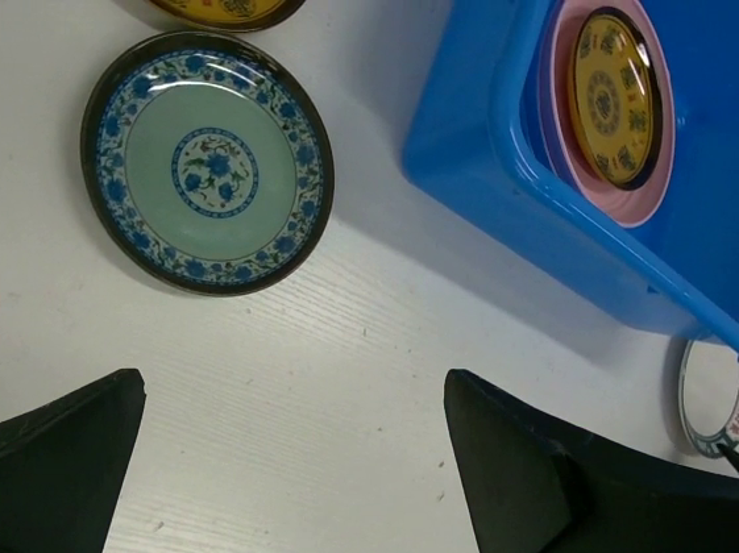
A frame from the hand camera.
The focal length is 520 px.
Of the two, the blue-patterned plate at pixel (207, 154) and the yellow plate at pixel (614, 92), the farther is the yellow plate.
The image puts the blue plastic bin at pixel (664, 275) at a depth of 32.5 centimetres.
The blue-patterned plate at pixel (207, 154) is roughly 14.8 centimetres across.
